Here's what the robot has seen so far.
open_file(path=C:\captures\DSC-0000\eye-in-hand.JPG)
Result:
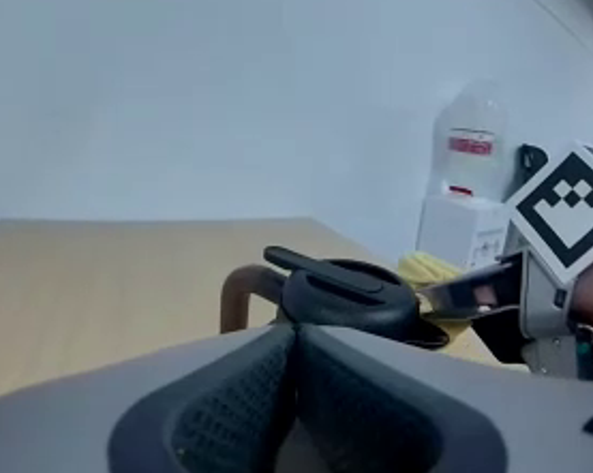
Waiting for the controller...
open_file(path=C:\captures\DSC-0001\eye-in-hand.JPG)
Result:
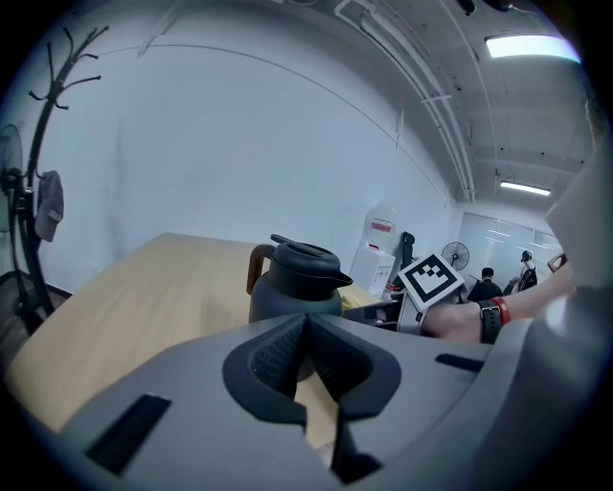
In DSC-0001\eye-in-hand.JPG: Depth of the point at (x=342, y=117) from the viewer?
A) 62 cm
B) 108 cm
B

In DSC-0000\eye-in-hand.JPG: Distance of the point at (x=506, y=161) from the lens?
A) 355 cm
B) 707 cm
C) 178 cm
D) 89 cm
C

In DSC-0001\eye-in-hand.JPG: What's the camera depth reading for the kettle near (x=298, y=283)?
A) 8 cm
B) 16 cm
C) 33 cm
B

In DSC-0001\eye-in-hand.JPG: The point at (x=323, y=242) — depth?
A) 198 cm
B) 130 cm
B

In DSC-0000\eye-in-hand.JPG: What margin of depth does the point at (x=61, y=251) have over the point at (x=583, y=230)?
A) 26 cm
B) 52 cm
B

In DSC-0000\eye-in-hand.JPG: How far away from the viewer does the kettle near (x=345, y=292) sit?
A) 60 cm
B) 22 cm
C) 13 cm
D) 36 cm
B

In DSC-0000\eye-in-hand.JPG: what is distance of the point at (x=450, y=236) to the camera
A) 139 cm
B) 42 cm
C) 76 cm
A

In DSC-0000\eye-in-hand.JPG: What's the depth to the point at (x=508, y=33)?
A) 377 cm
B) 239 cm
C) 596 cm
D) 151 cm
D

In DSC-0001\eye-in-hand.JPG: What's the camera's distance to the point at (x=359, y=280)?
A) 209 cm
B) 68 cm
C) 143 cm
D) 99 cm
C

